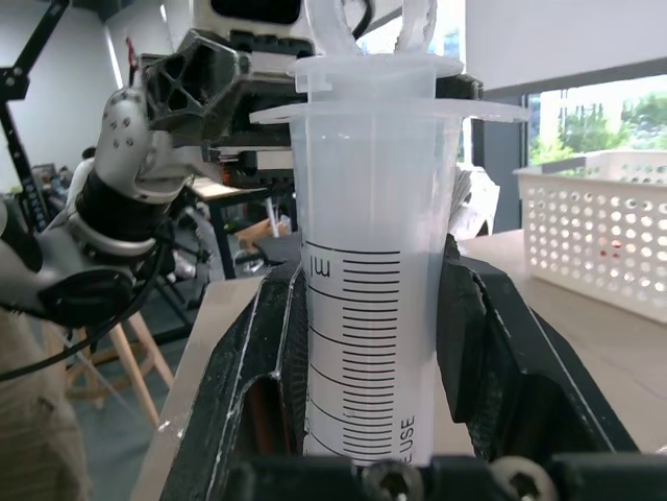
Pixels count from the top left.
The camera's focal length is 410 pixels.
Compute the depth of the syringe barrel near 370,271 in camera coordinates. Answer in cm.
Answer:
8.0
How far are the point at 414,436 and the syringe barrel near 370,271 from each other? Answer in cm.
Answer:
4.8
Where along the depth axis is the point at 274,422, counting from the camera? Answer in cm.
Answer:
6.3
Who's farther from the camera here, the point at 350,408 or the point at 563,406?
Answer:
point at 350,408
